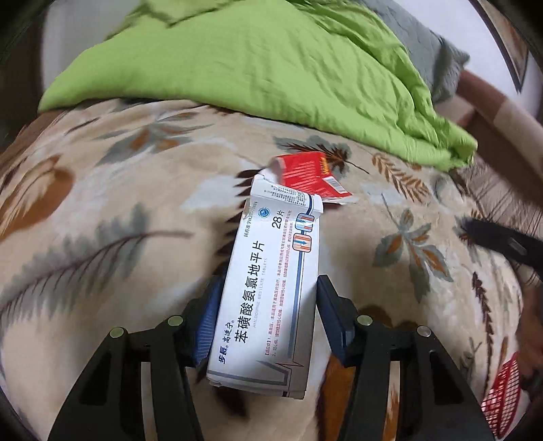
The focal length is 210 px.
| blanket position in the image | (112, 189) |
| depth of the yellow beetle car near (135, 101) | no yellow beetle car in view |
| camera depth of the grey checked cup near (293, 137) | no grey checked cup in view |
